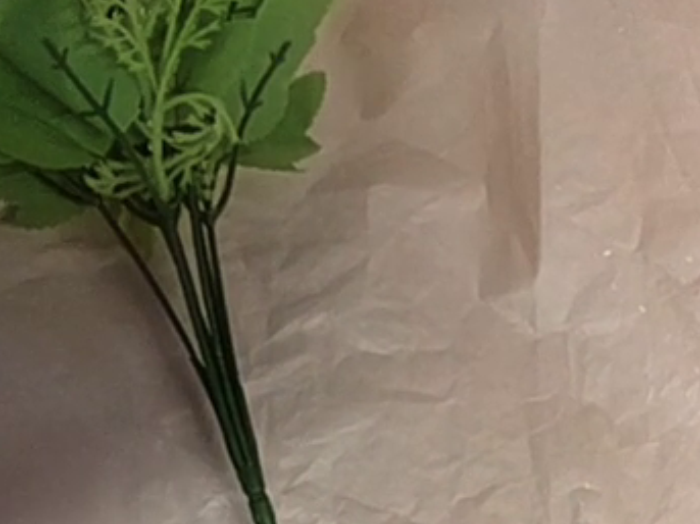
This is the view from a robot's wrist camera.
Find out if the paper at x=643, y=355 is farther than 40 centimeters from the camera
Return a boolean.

False

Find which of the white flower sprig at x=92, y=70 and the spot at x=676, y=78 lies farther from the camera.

spot at x=676, y=78

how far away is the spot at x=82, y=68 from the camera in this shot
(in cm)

16.7

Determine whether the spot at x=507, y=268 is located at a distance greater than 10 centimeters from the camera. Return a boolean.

True

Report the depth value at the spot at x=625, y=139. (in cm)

24.2

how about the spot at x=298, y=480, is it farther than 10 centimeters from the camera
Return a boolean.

True

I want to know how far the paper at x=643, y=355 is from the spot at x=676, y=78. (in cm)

10.9

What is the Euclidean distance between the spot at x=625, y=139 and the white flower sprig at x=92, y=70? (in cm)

18.5

